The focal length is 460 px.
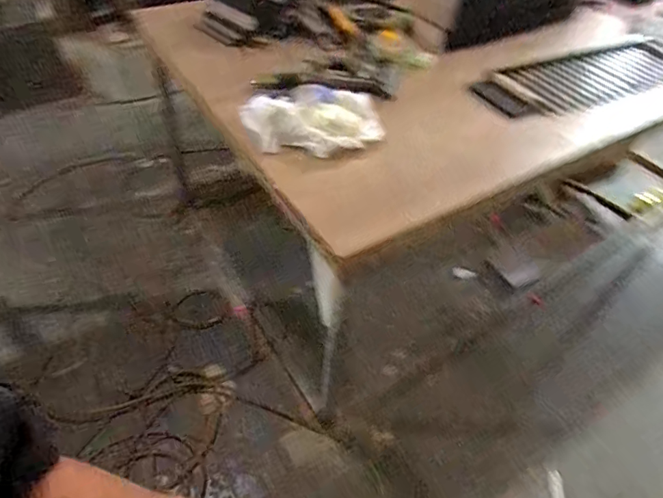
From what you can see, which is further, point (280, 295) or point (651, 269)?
point (651, 269)

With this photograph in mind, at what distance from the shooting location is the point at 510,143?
114.1 centimetres

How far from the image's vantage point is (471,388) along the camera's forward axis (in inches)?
63.86

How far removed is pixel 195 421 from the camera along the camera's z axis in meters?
1.517

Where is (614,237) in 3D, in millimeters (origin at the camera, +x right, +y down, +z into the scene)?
(1374, -55, 2248)

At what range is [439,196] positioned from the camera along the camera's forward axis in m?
1.119

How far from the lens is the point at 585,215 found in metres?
2.452

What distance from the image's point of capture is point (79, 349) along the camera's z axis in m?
1.548

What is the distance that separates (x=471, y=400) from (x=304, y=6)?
1425 mm

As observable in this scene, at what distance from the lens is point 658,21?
1.691m

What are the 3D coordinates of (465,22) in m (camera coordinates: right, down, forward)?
(0.467, -0.785, 1.607)

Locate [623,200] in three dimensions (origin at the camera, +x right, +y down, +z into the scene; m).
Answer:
(1.538, -0.254, 2.435)

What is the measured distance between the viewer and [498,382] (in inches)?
66.34

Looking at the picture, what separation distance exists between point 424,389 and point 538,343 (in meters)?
0.488

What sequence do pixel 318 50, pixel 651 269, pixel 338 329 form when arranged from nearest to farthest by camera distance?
pixel 318 50, pixel 338 329, pixel 651 269

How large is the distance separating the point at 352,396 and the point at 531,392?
685 millimetres

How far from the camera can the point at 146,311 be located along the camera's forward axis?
5.641 ft

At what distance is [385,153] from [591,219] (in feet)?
5.954

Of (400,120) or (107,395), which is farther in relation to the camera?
(107,395)

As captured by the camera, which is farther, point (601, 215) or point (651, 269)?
point (601, 215)

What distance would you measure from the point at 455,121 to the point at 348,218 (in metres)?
0.373

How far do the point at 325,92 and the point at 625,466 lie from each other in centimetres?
159.8

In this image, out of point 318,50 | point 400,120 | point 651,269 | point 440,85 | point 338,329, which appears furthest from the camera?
point 651,269
